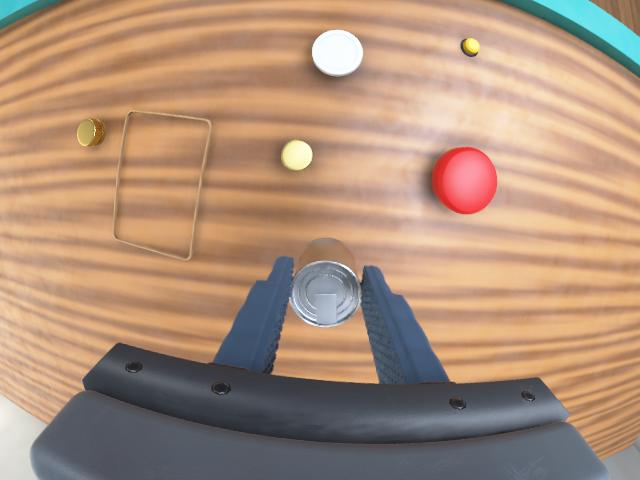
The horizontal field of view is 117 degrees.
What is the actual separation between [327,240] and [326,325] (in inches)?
2.74

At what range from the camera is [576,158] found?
12.97 inches

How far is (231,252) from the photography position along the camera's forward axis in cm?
37.7

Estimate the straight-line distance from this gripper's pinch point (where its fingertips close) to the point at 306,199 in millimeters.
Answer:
169

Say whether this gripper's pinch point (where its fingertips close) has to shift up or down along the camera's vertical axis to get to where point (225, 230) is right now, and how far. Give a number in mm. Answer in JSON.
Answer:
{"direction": "up", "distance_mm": 37}

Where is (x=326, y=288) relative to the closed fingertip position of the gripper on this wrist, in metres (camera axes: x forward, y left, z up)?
(-0.005, 0.000, -0.006)

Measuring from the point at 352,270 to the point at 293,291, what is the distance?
0.135 feet

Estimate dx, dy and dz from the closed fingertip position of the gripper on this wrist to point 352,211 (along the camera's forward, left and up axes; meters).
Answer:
(0.153, -0.033, 0.058)

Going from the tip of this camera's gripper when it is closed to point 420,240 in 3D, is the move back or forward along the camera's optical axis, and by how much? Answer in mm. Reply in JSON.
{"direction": "forward", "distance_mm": 160}

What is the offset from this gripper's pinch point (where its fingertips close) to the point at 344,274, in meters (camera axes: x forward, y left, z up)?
(-0.009, -0.011, 0.003)

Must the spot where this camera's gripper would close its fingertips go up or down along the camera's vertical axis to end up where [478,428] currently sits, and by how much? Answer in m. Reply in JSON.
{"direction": "down", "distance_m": 0.019}

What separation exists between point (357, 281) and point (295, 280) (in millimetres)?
40

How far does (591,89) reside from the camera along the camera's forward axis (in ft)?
0.986

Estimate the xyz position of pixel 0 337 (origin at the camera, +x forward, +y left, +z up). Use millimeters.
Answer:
(454, 791, -242)

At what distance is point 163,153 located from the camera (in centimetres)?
34.7

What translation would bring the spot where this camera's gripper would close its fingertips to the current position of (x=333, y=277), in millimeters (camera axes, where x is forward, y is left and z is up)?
(-7, -4, 1)

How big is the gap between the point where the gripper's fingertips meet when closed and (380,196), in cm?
17.9

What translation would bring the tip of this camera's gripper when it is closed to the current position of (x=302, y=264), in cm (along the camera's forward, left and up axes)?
(0.0, 1.6, 0.9)

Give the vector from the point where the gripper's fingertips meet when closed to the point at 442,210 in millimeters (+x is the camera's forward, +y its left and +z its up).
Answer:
(150, -143, 61)

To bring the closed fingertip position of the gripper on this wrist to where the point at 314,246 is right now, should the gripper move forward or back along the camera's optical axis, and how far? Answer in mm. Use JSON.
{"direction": "forward", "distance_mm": 27}
